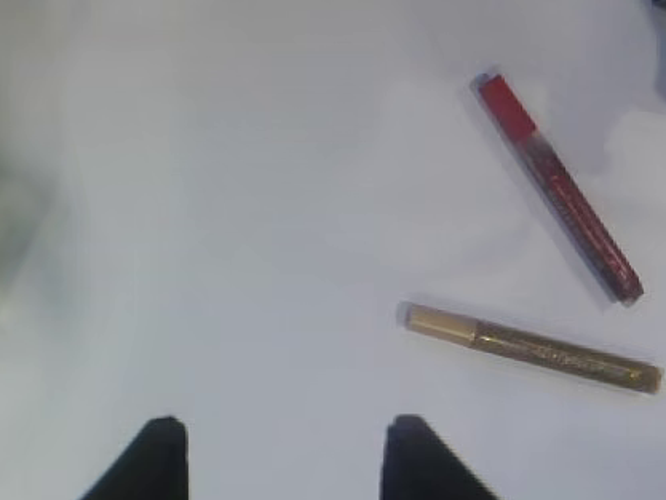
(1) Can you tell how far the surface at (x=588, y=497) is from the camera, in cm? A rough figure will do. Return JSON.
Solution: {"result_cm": 40}
